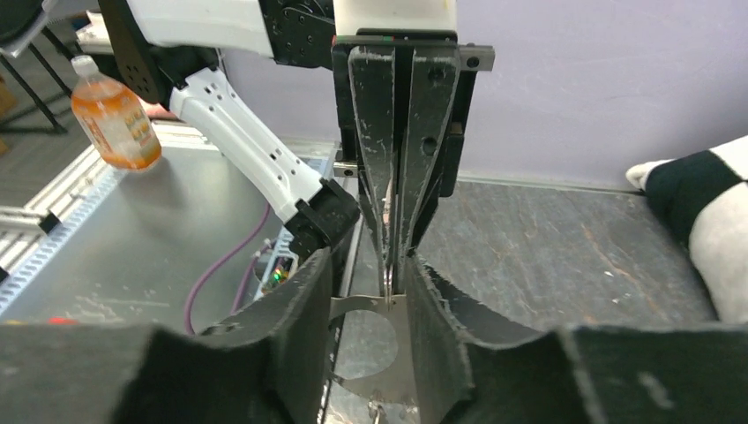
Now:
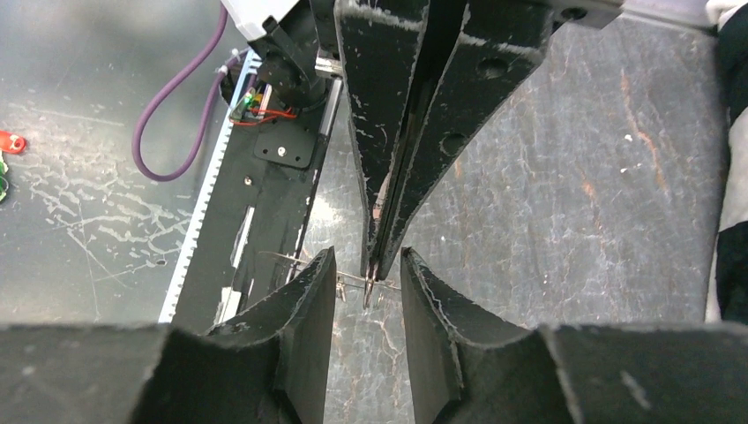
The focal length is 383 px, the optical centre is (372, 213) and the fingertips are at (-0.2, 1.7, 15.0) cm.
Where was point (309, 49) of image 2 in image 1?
[330, 218]
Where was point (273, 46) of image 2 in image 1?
[302, 220]
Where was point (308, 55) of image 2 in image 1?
[329, 222]
